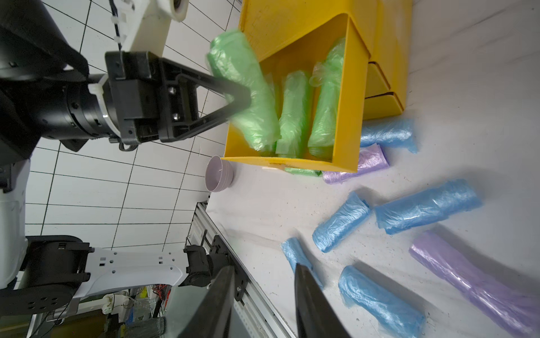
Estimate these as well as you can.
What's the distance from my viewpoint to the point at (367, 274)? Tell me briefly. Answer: Approximately 30.5 centimeters.
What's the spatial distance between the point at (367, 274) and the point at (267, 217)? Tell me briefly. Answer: I get 24.8 centimeters.
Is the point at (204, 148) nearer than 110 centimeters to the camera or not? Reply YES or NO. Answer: YES.
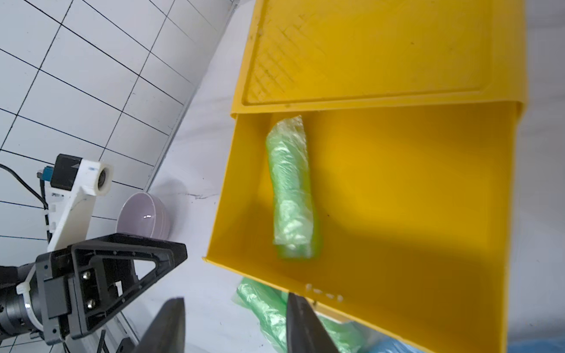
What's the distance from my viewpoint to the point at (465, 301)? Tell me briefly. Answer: Approximately 21.4 centimeters.
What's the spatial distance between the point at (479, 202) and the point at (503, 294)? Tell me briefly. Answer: I get 7.2 centimeters.
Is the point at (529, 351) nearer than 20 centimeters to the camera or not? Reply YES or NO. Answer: NO.
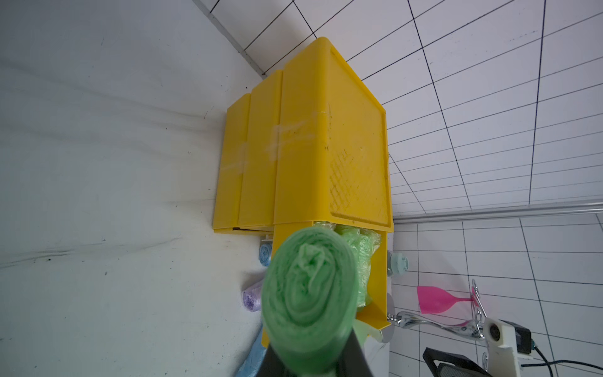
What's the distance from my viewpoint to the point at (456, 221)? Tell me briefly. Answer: Approximately 83.3 centimeters.
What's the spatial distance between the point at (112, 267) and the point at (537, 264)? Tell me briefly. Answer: I get 101.8 centimeters.
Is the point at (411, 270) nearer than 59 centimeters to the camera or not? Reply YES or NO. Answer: NO.
